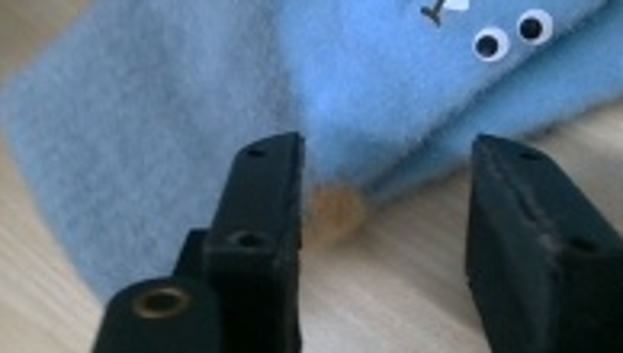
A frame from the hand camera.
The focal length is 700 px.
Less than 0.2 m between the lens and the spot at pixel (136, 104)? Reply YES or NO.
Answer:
YES.
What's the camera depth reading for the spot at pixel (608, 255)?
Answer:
0.067 m.
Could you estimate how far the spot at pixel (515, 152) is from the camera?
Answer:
0.089 m.
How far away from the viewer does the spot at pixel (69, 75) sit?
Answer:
0.142 m.
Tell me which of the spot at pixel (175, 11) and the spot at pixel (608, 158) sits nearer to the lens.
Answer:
The spot at pixel (608, 158).
